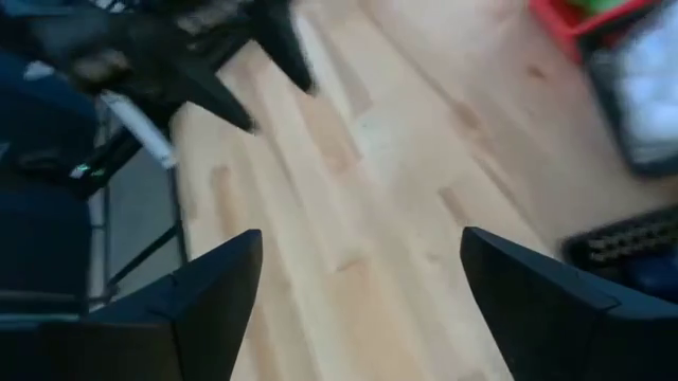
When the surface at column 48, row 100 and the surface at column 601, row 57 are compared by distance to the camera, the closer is the surface at column 601, row 57.
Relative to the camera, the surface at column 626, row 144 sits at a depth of 0.223 m.
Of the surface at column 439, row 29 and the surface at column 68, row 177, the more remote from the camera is the surface at column 68, row 177.
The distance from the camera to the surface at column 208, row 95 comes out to 0.209 m.
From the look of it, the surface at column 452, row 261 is 0.285 m from the camera.
